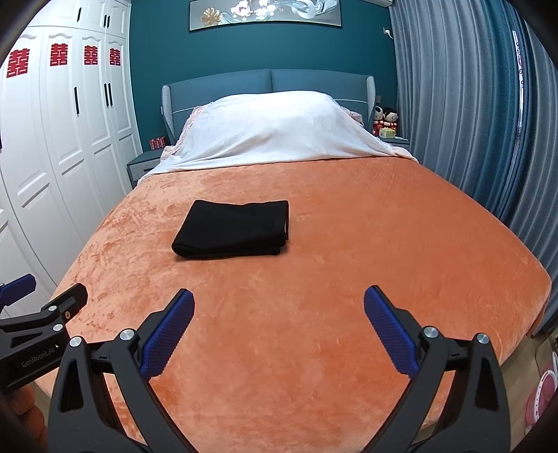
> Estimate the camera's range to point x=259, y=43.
Roughly 141.5cm from the viewpoint.
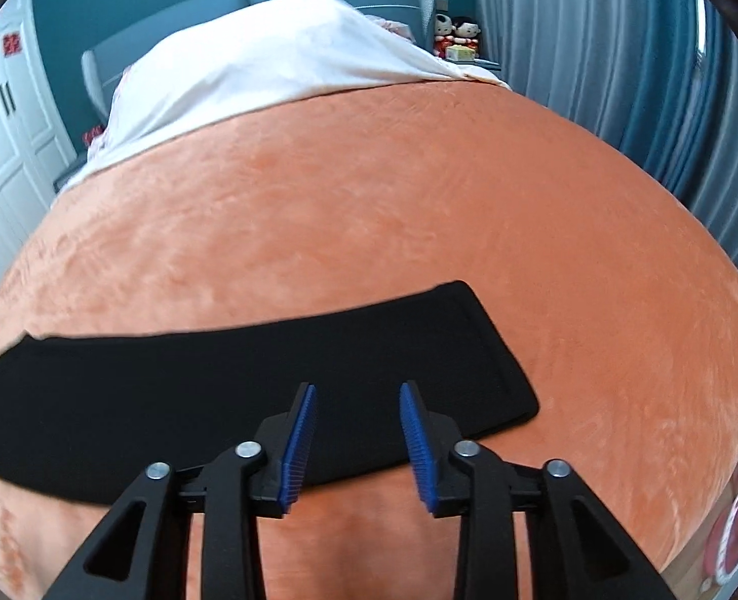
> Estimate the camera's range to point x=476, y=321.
Roughly 23.4cm from the viewpoint.
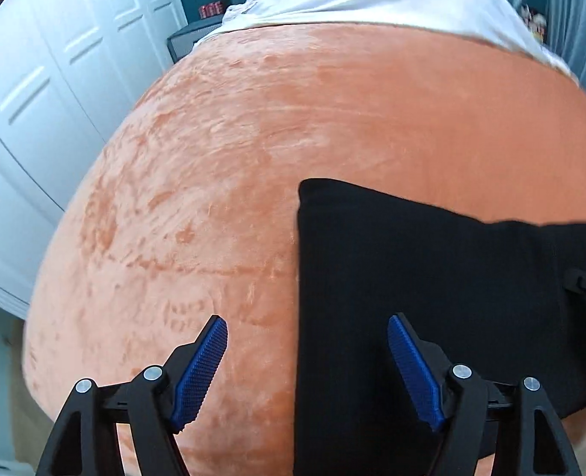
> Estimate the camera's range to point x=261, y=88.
Roughly 44.0cm from the viewpoint.
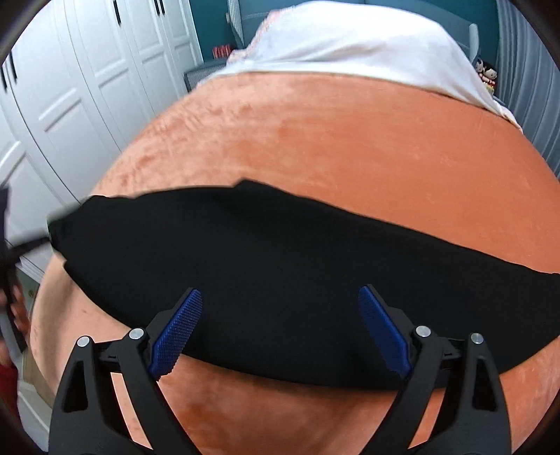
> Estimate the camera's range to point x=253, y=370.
Roughly 15.8cm from the viewpoint.
